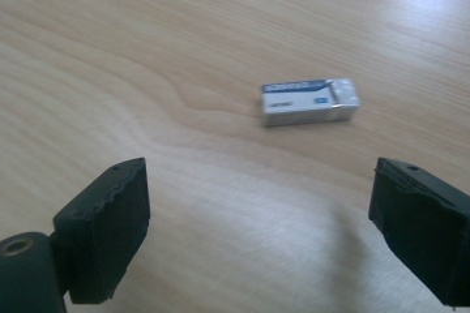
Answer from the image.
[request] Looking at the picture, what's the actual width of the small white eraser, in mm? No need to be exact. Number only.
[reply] 19
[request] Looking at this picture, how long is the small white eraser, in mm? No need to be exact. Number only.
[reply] 43
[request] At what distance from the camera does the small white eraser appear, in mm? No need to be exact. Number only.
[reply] 128
